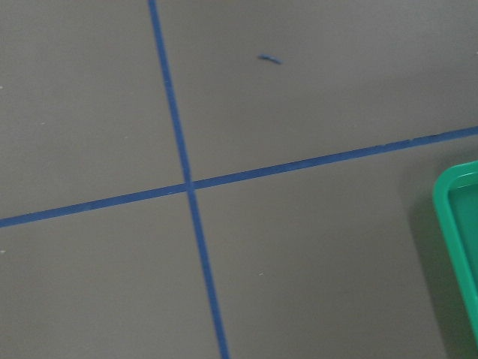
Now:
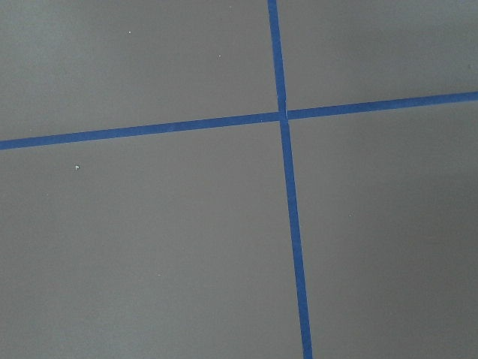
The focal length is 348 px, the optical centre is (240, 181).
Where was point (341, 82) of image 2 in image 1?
[238, 150]
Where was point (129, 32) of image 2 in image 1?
[44, 125]
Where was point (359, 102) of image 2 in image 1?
[257, 166]
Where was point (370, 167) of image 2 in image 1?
[274, 225]
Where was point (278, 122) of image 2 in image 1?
[185, 193]
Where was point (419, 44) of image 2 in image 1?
[305, 108]
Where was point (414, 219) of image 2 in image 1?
[320, 269]
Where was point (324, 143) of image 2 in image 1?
[229, 207]
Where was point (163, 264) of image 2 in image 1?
[89, 340]
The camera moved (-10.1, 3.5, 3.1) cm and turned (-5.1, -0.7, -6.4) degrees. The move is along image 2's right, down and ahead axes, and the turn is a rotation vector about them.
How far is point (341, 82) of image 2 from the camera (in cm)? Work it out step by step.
Match in image 1: (238, 150)
Lens distortion: small
Without the rotation = (238, 150) rotated by (5.1, 0.7, 6.4) degrees = (248, 119)
Disparity in x = 248 - 341 = -93 px
Pixels from centre = 248 - 240 = 8 px
Depth = (focal length * move right - pixels from centre * move ahead) / disparity = (348 * (-10.1) - 8 * 3.1) / (-93) = (-3514.8 - 24.8) / (-93) = -3539.6 / (-93) = 38.1 cm
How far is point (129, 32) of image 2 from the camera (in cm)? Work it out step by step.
Match in image 1: (44, 125)
Lens distortion: small
Without the rotation = (44, 125) rotated by (5.1, 0.7, 6.4) degrees = (55, 71)
Disparity in x = 55 - 129 = -74 px
Pixels from centre = 55 - 240 = -185 px
Depth = (focal length * move right - pixels from centre * move ahead) / disparity = (348 * (-10.1) - (-185) * 3.1) / (-74) = (-3514.8 - (-573.5)) / (-74) = -2941.3 / (-74) = 39.7 cm
